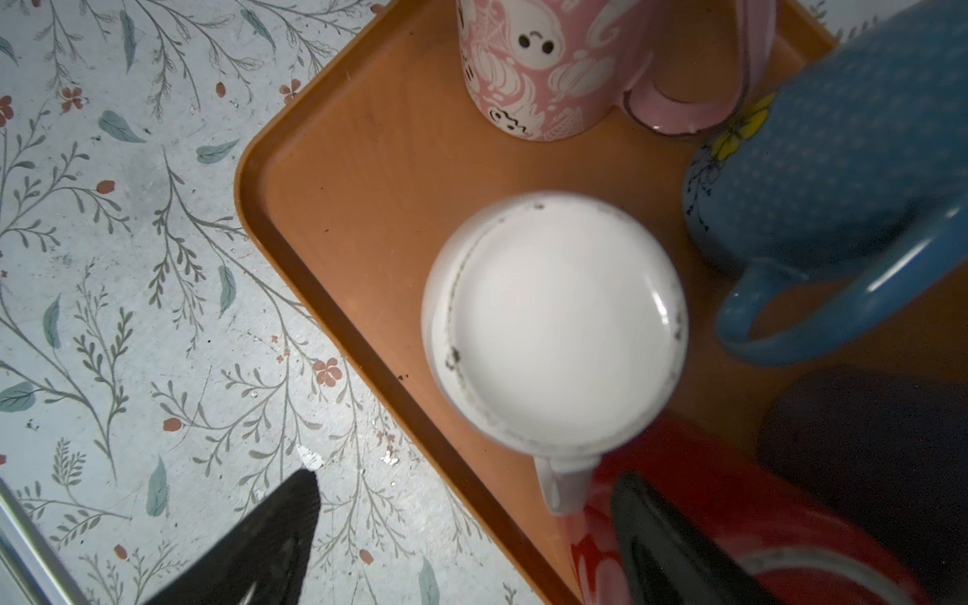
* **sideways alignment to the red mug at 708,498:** 7 cm to the right.
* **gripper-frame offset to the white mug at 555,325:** 2 cm to the right, 5 cm up, 0 cm forward.
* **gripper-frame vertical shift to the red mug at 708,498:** 1 cm down.
